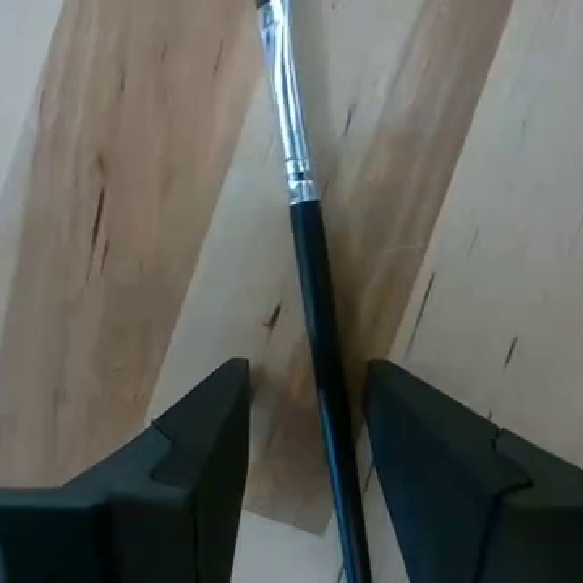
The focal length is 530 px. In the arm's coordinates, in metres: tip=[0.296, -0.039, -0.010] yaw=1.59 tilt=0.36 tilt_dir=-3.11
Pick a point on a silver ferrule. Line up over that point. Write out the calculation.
Silver ferrule: pixel (289, 110)
Going straight down, the gripper lands at: (319, 387)
Offset right in the picture ≈ -0.007 m
Offset up in the picture ≈ 0.052 m
Picture right, in the arm's axes = (cos(yaw), sin(yaw)) = (cos(1.59), sin(1.59)) = (-0.019, 1.000)
Picture up, in the arm's axes = (-sin(yaw), cos(yaw)) = (-1.000, -0.019)
Move = offset right × picture right + offset up × picture up = -0.007 × (-0.019, 1.000) + 0.052 × (-1.000, -0.019) = (-0.052, -0.008) m
New position = tip + move = (0.296, -0.039) + (-0.052, -0.008) = (0.244, -0.047) m
Length of the move = √((-0.052)² + (-0.008)²) = 0.053 m
Lined up already (within 0.02 m)? 0.053 ≥ 0.02, so no
